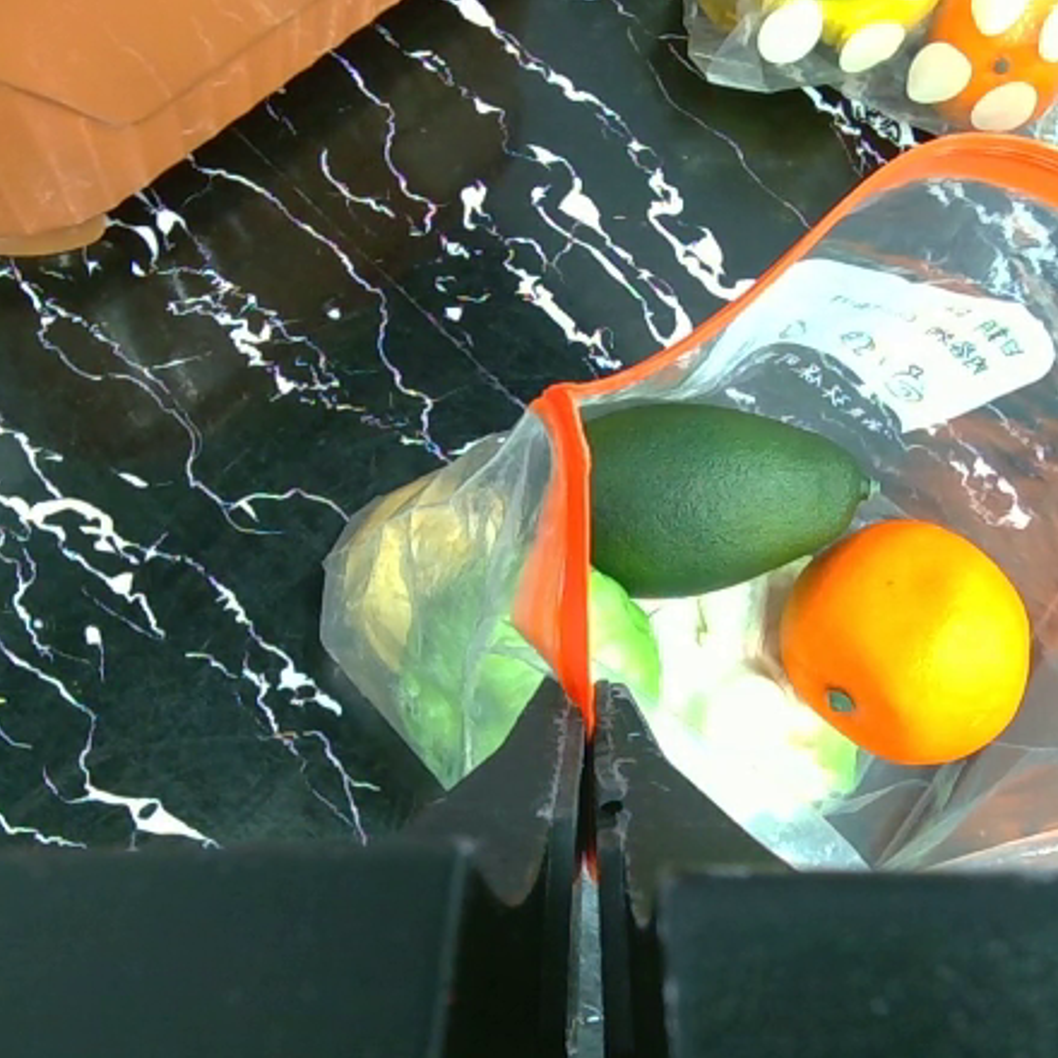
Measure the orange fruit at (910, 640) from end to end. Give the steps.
Physical size ~ 7.1 cm
Endpoints: (811, 566), (1011, 716)
Apparent size = sqrt((1011 - 811)**2 + (716 - 566)**2) = 250 px
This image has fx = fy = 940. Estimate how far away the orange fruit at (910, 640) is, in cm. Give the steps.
Distance = focal length * physical size / apparent size = 940 * 7.1 / 250 = 26.7 cm
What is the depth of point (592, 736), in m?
0.12
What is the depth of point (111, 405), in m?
0.35
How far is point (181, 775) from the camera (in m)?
0.33
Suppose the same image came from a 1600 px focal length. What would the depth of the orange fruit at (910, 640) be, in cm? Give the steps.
Distance = focal length * physical size / apparent size = 1600 * 7.1 / 250 = 45.4 cm
